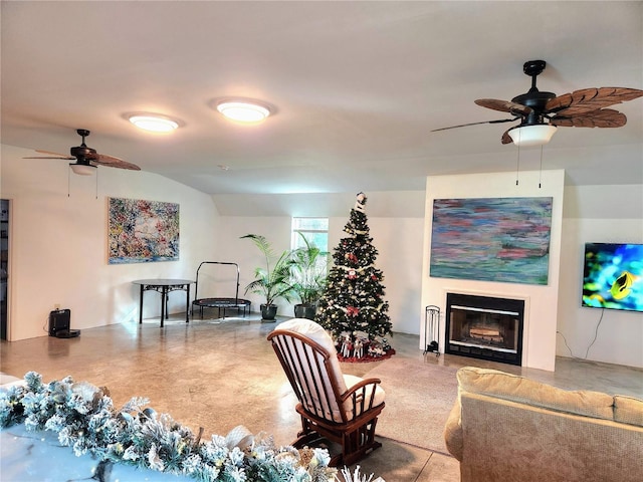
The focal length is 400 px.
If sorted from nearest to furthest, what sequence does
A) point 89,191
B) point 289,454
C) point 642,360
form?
point 289,454 → point 642,360 → point 89,191

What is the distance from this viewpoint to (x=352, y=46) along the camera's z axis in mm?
2223

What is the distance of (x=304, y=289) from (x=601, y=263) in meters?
4.56

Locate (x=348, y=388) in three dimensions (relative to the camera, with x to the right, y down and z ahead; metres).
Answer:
(0.19, 1.05, 2.83)

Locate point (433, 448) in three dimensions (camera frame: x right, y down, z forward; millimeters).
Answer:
(854, 1581, 3029)

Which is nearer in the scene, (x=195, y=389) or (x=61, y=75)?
(x=61, y=75)

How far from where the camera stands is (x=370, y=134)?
13.2 ft

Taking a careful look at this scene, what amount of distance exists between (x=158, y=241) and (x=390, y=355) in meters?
4.71

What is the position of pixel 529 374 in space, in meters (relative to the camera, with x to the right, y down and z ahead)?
(2.55, 1.63, 4.86)

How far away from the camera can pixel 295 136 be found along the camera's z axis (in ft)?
13.9

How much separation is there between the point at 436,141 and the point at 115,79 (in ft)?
9.88

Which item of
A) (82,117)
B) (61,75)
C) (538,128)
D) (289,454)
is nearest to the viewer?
(289,454)

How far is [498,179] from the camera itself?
5.32m

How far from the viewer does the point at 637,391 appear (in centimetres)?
436

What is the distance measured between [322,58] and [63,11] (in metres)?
1.35

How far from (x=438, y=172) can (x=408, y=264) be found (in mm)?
1825

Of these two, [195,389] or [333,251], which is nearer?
[195,389]

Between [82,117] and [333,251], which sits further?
[333,251]

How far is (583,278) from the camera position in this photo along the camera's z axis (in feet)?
17.6

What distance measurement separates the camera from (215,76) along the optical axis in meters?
2.70

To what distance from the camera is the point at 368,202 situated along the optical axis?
6.91 meters

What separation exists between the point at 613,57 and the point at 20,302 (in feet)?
22.8

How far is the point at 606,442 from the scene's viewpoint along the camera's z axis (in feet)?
5.55
